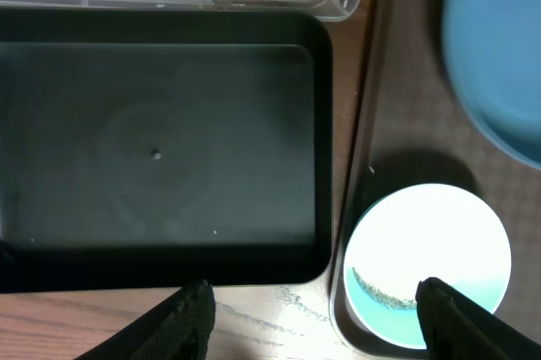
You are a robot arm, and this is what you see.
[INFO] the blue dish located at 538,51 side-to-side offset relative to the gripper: 0.183 m to the right.
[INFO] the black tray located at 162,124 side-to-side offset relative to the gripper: 0.117 m to the left.
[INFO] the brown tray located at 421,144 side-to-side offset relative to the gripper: 0.089 m to the right.
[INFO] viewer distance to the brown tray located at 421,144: 0.266 m.
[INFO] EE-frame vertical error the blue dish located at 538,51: 0.052 m up.
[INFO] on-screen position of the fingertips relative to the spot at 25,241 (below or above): Below.
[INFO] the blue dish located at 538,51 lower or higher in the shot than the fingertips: Higher.
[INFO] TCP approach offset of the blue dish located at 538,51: 0.210 m.
